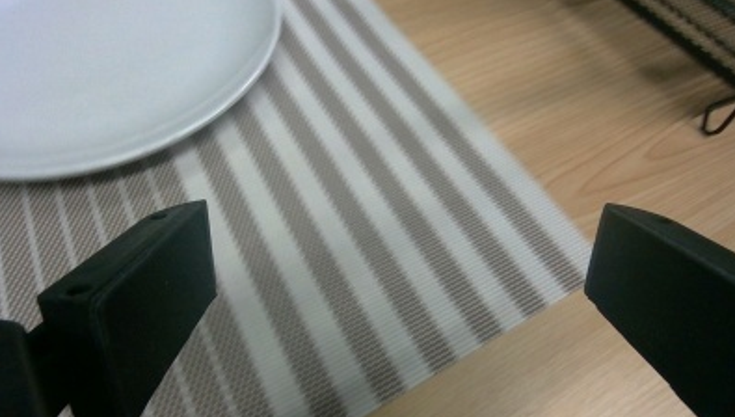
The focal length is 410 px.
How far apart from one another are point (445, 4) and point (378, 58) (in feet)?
0.242

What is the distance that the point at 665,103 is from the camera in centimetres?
23.3

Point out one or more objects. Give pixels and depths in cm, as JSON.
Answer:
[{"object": "white plate", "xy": [108, 66], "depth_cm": 21.7}]

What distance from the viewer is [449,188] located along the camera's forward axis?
193 mm

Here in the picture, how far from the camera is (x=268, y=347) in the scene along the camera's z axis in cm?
15.2

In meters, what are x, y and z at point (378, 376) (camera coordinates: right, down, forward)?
(0.004, 0.062, 0.149)

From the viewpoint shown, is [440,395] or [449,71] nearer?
[440,395]

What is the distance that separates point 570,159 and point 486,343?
0.109 m

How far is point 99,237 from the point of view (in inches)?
6.67

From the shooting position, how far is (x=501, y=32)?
0.257 metres

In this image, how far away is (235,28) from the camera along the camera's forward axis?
9.02 inches

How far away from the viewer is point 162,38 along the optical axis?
22.9 cm

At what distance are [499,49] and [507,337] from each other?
0.577ft

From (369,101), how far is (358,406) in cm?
14.9

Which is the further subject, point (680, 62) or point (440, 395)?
point (680, 62)

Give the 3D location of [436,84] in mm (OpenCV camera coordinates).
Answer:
(39, -70, 229)

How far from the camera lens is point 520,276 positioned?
0.567 ft

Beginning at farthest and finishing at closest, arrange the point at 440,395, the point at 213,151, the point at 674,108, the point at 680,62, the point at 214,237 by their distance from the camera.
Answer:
the point at 680,62, the point at 674,108, the point at 213,151, the point at 214,237, the point at 440,395
